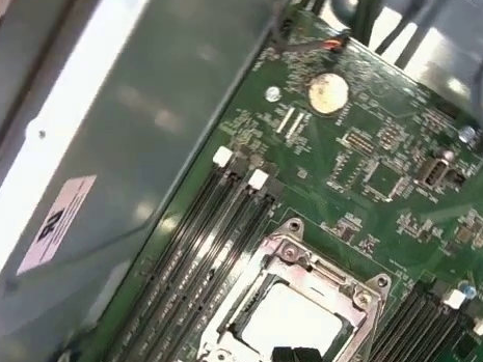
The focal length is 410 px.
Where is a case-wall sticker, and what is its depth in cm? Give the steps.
Position in the image: (56, 225)
Edges: (31, 269), (83, 175)
Span in the image = √((83 - 31)² + (269 - 175)²) = 107 px
Real span ≈ 3.0 cm
Depth = focal length × real span / span in the image = 410 × 3.0 / 107 = 11.5 cm
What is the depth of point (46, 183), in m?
0.071
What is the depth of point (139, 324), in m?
0.230
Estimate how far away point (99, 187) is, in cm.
12.4
